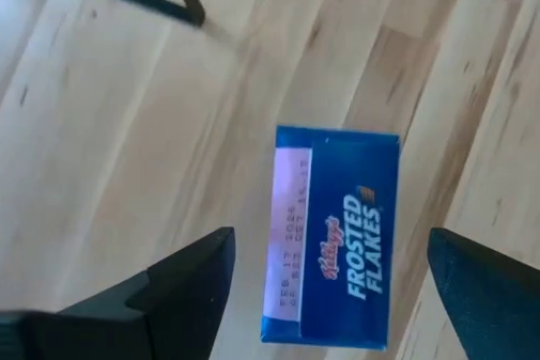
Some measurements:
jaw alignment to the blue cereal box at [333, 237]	1 millimetre to the left; 4 millimetres up
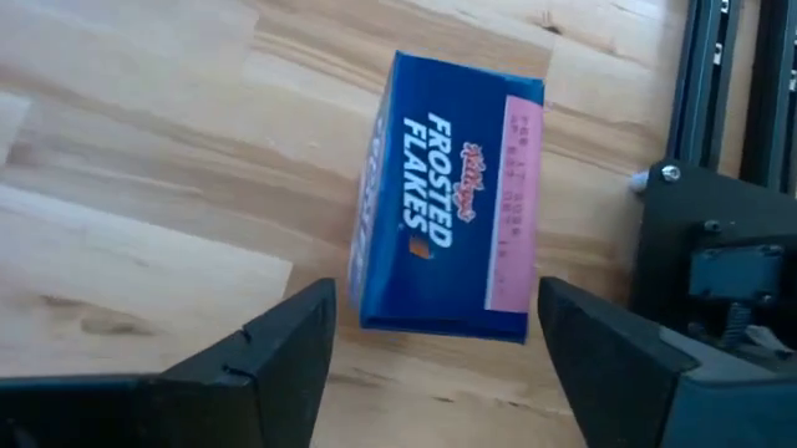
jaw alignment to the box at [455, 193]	2 millimetres to the right; 27 millimetres up
